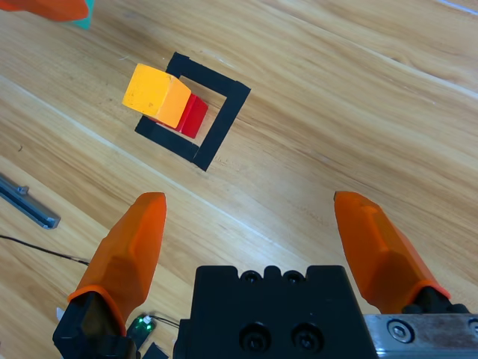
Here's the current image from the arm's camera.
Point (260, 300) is 24 cm above the work surface.
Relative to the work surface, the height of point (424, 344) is 23 cm.
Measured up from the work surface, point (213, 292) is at 24 cm.
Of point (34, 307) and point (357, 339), point (357, 339) is higher.
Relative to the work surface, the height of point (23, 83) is 0 cm.
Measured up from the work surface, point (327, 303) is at 23 cm.
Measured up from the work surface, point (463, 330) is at 23 cm.
